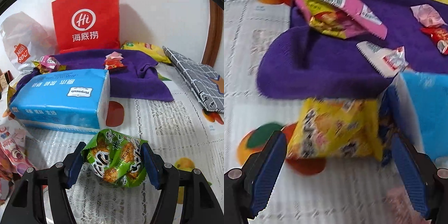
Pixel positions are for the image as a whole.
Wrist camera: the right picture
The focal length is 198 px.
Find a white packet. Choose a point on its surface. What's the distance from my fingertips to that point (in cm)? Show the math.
Where the fingertips would meet: at (338, 135), depth ≈ 13.1 cm
White packet: at (385, 58), depth ≈ 21.6 cm
Ahead = object depth - fingertip depth = 21.6 - 13.1 = 8.5 cm
Right of the fingertips ≈ 5.2 cm
Down from the fingertips ≈ -6.3 cm
Distance = √(ahead² + right² + down²) = √(8.5² + 5.2² + (-6.3)²) = 11.8 cm
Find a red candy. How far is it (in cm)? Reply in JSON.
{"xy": [444, 40], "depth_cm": 29.1}
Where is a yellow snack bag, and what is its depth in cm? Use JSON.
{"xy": [336, 132], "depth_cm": 14.2}
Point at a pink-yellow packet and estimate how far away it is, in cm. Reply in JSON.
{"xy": [340, 14], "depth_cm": 21.7}
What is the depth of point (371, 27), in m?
0.22
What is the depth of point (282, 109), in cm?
19.2
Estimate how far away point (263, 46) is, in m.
0.23
